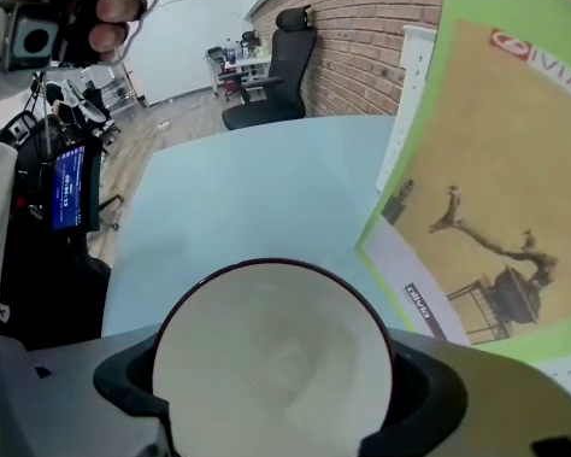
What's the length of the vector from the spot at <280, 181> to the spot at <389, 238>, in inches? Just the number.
7.5
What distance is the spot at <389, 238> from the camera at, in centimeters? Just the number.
14.4
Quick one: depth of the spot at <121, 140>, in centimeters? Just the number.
223.3
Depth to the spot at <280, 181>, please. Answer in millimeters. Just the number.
287
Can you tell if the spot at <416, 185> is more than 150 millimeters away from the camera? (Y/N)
N.
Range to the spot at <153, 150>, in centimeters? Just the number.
186.7
